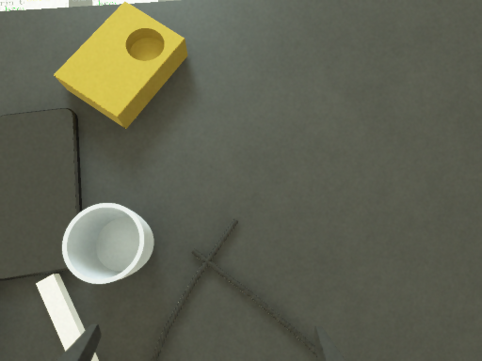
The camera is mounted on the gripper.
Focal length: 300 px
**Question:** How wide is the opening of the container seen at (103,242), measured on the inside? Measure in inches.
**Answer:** 1.9

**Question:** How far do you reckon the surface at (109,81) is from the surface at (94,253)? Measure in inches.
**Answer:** 5.7

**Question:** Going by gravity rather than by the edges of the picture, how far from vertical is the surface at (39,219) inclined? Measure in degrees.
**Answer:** 90

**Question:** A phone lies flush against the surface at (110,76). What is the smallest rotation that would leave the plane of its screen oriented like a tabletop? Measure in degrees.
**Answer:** 0

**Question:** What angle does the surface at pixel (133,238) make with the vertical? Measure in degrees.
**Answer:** 90

